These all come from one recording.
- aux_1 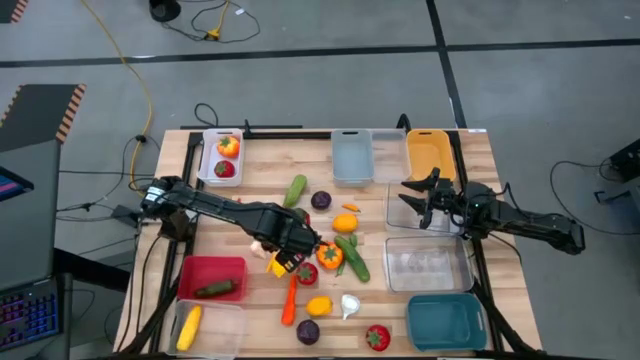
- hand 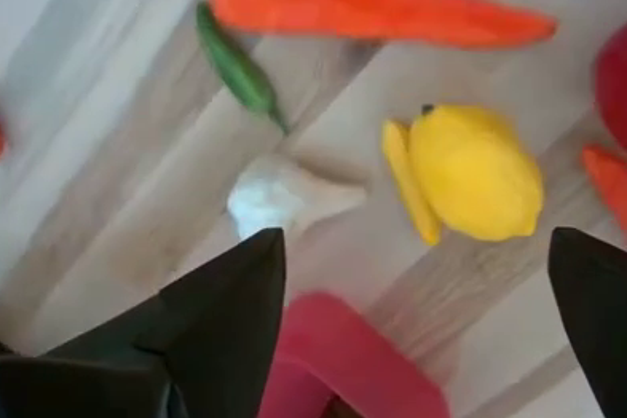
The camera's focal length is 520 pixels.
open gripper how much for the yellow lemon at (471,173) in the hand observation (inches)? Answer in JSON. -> {"result_in": 2.1}
